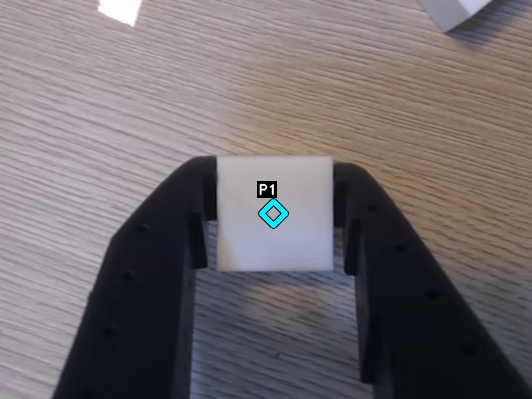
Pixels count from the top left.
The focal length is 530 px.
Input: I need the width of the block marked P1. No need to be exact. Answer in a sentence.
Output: The width across the block marked P1 works out to 0.03 metres.
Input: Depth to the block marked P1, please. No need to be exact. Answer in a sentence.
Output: The distance from the camera to the block marked P1 is 0.12 metres.
